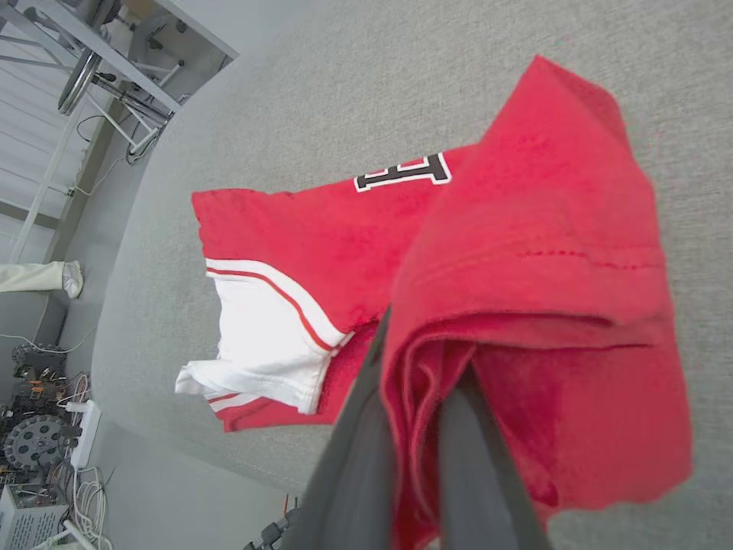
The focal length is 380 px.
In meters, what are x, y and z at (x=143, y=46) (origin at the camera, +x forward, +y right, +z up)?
(2.630, -1.520, 1.556)

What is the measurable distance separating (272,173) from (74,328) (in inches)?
90.87

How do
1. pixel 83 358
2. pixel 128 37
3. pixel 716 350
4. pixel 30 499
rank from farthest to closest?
pixel 128 37, pixel 83 358, pixel 30 499, pixel 716 350

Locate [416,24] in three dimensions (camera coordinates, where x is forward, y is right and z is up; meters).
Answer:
(0.264, 0.036, 0.180)

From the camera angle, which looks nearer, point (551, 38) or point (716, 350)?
point (716, 350)

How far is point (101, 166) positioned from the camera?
284.2cm

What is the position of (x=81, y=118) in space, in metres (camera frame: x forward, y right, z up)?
(2.762, -2.010, 1.105)

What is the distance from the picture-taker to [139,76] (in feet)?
4.066

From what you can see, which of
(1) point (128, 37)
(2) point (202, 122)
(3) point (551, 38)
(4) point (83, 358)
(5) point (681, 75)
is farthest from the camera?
(1) point (128, 37)

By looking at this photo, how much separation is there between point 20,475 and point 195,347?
1.701 metres

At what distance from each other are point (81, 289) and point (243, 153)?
238.1 cm

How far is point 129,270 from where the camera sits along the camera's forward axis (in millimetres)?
538

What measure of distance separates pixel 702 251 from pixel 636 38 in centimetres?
10.6

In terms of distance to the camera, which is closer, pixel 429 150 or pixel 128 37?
pixel 429 150

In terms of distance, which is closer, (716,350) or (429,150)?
(716,350)

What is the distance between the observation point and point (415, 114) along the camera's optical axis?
0.237m

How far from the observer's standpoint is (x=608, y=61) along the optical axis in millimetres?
164

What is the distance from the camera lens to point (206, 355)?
0.351 metres

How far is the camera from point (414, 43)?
0.850 feet

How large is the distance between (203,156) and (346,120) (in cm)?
25.4

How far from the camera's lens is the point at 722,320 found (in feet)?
0.392

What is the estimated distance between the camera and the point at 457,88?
22.0 cm

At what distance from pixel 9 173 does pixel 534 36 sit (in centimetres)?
349.9
